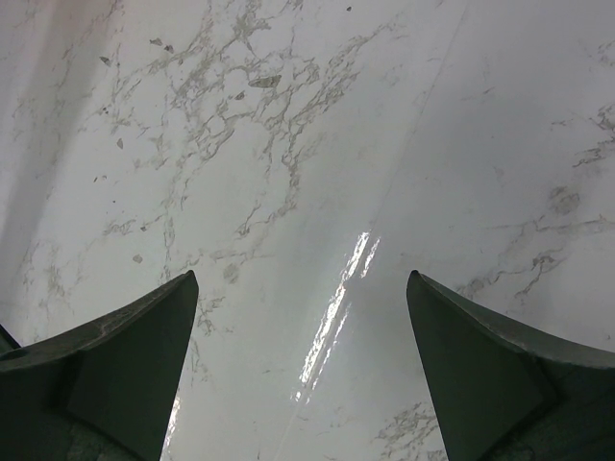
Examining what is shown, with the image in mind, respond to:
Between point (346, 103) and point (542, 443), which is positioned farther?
point (346, 103)

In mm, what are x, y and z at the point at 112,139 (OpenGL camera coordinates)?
(-169, 81, -328)

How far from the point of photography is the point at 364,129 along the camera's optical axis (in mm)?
224

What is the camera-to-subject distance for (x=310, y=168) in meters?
0.237

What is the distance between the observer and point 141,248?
296 mm

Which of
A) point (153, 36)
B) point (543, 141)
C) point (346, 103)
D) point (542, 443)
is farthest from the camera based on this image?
point (153, 36)

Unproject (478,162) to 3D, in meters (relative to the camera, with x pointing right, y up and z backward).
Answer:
(0.089, 0.036, -0.194)

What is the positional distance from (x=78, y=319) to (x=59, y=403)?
0.299 meters

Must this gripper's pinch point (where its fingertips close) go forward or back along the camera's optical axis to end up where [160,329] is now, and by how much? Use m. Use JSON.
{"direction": "back", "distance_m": 0.036}

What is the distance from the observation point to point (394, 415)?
0.649ft

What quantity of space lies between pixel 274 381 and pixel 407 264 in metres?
0.109

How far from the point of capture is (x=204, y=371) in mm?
256

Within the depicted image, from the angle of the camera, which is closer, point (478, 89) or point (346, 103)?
point (478, 89)

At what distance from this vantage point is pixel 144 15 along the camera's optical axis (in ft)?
1.076

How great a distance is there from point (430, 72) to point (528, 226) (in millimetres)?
99

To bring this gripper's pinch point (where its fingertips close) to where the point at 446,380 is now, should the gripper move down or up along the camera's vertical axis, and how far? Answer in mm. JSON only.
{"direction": "down", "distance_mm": 24}

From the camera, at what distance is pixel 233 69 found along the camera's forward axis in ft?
0.902

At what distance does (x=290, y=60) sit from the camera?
0.253 metres

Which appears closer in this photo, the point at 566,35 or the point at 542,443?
the point at 542,443

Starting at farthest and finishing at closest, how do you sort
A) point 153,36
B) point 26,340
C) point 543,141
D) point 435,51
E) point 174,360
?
point 26,340, point 153,36, point 435,51, point 543,141, point 174,360

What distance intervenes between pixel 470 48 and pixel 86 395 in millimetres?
226

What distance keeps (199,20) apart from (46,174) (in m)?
0.216

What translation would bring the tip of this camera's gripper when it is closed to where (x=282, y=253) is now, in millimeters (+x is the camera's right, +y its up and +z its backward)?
(-13, 7, -90)

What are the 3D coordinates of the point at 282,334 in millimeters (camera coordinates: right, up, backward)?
(-14, -64, -232)

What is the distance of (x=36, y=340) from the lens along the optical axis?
345 mm

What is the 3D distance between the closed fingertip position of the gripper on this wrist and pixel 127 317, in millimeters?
67

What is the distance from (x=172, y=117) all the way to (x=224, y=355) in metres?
0.187
